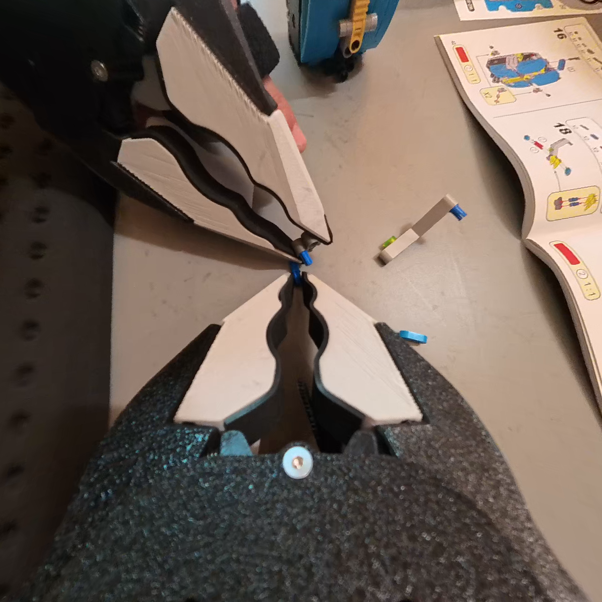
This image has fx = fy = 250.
| farther from lens, pixel (191, 476) or pixel (154, 333) | pixel (154, 333) |
| direct distance pixel (191, 476)–pixel (47, 209) (centimetres) | 17.2 |
| pixel (154, 333) to pixel (79, 59) dist (centimetres) | 11.9 |
| more distant: pixel (569, 535) or pixel (79, 59) | pixel (569, 535) |
| measured distance pixel (181, 298) to pixel (569, 535) (centimetres) | 24.1 |
